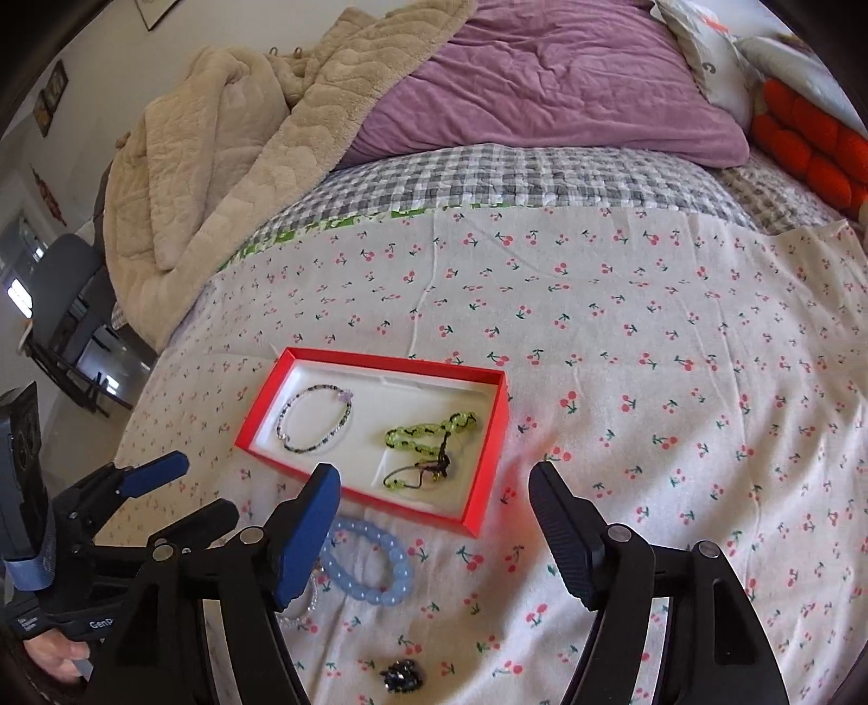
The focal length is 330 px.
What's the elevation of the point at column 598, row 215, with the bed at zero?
2.5cm
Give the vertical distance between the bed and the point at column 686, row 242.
1.7cm
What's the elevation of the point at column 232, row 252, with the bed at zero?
2.5cm
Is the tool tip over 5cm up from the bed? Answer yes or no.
yes
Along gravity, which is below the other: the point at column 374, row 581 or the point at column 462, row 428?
the point at column 374, row 581
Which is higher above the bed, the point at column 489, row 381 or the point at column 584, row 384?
the point at column 489, row 381
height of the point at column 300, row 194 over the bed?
3.8cm
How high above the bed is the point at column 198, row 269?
3.3cm
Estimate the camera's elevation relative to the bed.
21.7cm
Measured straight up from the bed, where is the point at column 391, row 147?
4.3cm
